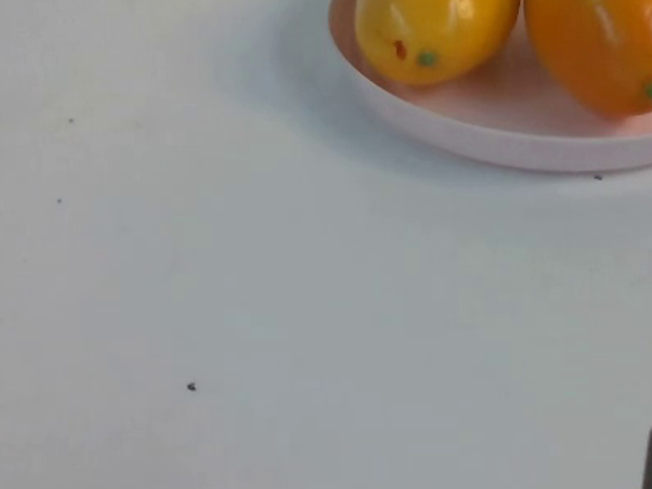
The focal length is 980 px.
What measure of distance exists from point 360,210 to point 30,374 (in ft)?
0.41

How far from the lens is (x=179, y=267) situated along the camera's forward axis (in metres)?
0.33

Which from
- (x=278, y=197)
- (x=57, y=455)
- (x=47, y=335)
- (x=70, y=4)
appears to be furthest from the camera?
(x=70, y=4)

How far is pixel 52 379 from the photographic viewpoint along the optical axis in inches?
11.41

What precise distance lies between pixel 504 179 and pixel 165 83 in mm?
150

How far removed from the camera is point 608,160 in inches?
13.67

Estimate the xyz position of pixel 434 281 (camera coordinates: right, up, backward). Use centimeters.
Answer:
(3.5, -1.2, -31.7)

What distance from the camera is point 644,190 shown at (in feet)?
1.15

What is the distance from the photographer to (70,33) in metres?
0.45

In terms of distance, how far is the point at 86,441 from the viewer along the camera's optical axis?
272 millimetres

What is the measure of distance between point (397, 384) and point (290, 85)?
0.562 ft

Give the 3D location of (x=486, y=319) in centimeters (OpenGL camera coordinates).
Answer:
(5.0, -2.3, -30.3)

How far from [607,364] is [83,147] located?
212mm

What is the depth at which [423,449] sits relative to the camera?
0.27 meters

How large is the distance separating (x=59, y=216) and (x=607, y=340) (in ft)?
0.62

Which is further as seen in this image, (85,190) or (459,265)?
(85,190)

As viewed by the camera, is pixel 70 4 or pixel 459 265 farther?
pixel 70 4

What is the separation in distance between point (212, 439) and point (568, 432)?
0.10 m

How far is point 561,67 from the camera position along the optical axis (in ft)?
1.18

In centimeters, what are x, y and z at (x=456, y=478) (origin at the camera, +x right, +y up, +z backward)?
(3.4, -6.2, -25.7)

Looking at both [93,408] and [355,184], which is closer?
[93,408]

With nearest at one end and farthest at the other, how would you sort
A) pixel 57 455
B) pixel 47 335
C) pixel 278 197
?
pixel 57 455 → pixel 47 335 → pixel 278 197

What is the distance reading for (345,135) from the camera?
0.38m
